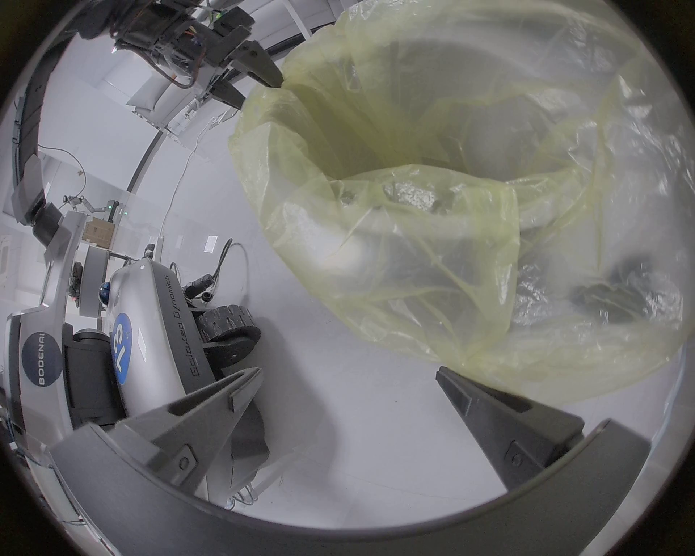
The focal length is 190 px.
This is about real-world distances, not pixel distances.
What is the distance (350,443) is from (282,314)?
27.3 cm

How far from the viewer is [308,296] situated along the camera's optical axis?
13.40 inches

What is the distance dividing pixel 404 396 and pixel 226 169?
2.724 ft

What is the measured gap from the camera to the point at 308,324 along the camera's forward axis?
12.99 inches

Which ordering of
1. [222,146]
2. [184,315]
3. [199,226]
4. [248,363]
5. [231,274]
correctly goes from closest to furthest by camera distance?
1. [184,315]
2. [248,363]
3. [231,274]
4. [199,226]
5. [222,146]

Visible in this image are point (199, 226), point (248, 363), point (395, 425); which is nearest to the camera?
point (395, 425)

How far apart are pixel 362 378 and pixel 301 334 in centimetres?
13.4

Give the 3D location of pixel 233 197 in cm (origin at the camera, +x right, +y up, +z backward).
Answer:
(-34.4, 24.8, -48.7)

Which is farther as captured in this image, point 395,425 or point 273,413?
point 273,413

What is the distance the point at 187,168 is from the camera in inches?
28.06

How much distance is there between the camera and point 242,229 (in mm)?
439

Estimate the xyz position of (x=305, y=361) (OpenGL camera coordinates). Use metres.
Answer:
(-0.076, -0.148, -0.320)

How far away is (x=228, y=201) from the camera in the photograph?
494 millimetres

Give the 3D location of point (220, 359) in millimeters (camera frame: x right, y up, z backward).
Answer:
(-229, -146, -285)

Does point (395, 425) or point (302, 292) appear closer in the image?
point (395, 425)

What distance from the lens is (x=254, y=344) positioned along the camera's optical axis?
13.30 inches

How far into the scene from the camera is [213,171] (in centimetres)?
58.3

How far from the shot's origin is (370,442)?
256 millimetres

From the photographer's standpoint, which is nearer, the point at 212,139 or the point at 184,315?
the point at 184,315

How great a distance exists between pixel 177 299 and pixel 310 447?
354 mm

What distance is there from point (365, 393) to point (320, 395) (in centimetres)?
8.1

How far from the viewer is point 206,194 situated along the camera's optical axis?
1.827 ft

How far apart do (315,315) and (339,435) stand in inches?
8.87
